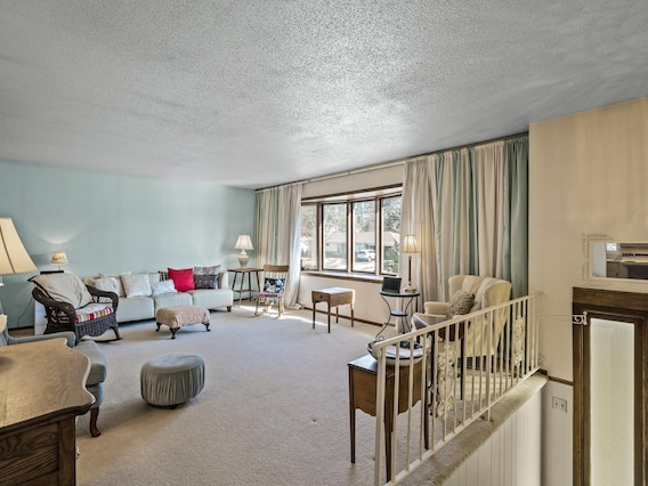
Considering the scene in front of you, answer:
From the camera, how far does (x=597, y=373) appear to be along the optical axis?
127 inches

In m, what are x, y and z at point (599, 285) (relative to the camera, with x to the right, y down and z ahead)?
(2.43, 0.38, 3.22)

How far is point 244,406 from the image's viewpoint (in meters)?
2.98

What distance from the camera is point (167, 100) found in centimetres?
299

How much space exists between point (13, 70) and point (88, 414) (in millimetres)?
2608

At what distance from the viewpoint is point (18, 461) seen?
3.46 feet

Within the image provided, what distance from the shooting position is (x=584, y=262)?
10.8ft

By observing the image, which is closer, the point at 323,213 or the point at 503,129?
the point at 503,129

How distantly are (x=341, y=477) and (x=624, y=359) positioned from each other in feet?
8.80

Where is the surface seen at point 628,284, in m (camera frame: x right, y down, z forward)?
(2.56, 0.35, 3.09)

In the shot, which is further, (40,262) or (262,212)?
(262,212)

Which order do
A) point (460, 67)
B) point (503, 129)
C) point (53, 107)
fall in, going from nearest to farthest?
point (460, 67) → point (53, 107) → point (503, 129)

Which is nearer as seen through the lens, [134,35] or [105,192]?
[134,35]

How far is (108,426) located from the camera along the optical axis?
8.66 feet

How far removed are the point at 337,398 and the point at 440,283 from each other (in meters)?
2.19

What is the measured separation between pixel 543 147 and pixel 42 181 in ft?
22.8

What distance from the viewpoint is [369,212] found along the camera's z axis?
20.6 ft

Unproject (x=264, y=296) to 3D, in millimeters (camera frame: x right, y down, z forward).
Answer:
(-1078, 948, 6289)

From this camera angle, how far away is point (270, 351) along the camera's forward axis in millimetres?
4423

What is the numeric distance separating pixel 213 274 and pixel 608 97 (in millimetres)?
6180

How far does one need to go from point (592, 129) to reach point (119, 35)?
150 inches

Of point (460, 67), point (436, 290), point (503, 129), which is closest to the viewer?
point (460, 67)

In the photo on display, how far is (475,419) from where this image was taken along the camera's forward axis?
2549 mm
